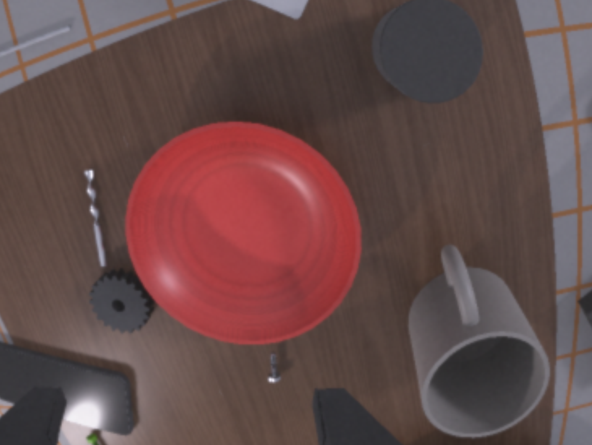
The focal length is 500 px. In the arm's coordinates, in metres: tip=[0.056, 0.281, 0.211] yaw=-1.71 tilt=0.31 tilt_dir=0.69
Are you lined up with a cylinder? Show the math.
Cylinder: at (428, 49)
Where the gripper would land: (274, 192)
Error right in the image ≈ 0.082 m
Error up in the image ≈ 0.094 m
Image right, in the arm's axes = (cos(yaw), sin(yaw)) = (cos(-1.71), sin(-1.71)) = (-0.139, -0.990)
Image up, in the arm's axes = (-sin(yaw), cos(yaw)) = (0.990, -0.139)
Move = error right × image right + error up × image up = 0.082 × (-0.139, -0.990) + 0.094 × (0.990, -0.139) = (0.082, -0.094) m
Target = tip + move = (0.056, 0.281) + (0.082, -0.094) = (0.138, 0.187) m
Length of the move = √(0.082² + (-0.094)²) = 0.125 m
Lined up (within 0.02 m)? 0.125 ≥ 0.02, so no
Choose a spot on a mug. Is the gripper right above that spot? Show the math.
Mug: at (482, 369)
Where the gripper would land: (274, 192)
Error right in the image ≈ 0.156 m
Error up in the image ≈ -0.113 m
Image right, in the arm's axes = (cos(yaw), sin(yaw)) = (cos(-1.71), sin(-1.71)) = (-0.139, -0.990)
Image up, in the arm's axes = (-sin(yaw), cos(yaw)) = (0.990, -0.139)
Move = error right × image right + error up × image up = 0.156 × (-0.139, -0.990) + (-0.113) × (0.990, -0.139) = (-0.134, -0.139) m
Target = tip + move = (0.056, 0.281) + (-0.134, -0.139) = (-0.078, 0.142) m
Length of the move = √((-0.134)² + (-0.139)²) = 0.193 m
Lined up (within 0.02 m)? 0.193 ≥ 0.02, so no
